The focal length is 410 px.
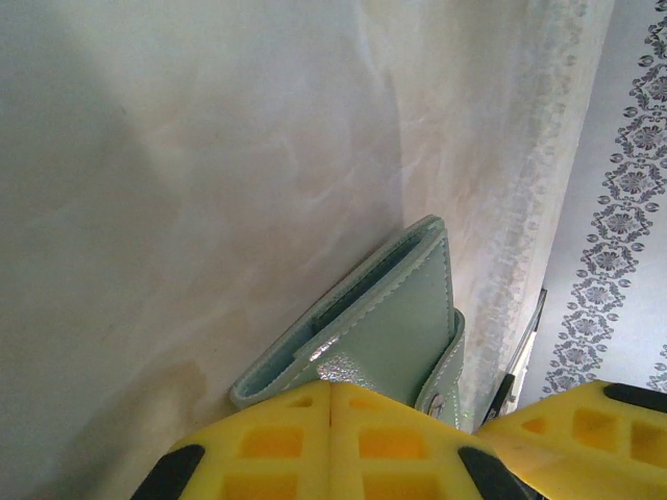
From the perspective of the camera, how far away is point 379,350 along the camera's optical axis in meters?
0.105

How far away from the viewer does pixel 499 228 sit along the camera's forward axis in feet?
0.832

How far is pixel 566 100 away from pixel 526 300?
22.6 centimetres

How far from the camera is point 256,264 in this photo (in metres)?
0.080

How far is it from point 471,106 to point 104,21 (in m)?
0.139

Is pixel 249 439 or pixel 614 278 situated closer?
pixel 249 439

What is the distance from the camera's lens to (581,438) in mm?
115

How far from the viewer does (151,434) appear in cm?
7.0

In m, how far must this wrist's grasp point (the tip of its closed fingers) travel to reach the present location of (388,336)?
0.024

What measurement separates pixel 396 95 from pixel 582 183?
1.950ft

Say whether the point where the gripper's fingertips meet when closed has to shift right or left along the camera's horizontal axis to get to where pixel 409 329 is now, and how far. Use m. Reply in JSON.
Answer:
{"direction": "right", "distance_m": 0.022}

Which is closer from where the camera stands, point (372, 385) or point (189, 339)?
point (189, 339)

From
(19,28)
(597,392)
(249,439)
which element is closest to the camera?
(19,28)

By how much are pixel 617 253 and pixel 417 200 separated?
0.600 m

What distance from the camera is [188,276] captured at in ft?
0.222

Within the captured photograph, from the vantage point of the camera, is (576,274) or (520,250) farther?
(576,274)

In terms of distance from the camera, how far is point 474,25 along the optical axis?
139 mm

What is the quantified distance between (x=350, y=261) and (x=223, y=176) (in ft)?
0.167

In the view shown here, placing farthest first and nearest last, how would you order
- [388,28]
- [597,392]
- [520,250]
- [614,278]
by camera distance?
[614,278] > [520,250] > [597,392] > [388,28]

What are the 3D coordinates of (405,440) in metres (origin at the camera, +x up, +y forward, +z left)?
(-0.032, 0.071, -0.014)

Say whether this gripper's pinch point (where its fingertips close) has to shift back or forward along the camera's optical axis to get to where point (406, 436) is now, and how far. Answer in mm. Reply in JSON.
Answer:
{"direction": "back", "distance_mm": 23}

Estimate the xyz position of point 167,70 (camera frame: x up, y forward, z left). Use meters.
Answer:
(0.025, 0.056, 0.022)

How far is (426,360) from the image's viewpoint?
0.127 metres

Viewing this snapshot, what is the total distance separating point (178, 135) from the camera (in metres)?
0.060

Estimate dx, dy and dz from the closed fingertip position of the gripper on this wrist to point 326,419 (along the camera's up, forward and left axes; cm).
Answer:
(0.5, -2.1, 0.1)

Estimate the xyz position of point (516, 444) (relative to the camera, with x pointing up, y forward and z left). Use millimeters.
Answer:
(-55, 116, -54)

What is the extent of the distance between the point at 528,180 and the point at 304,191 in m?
0.258
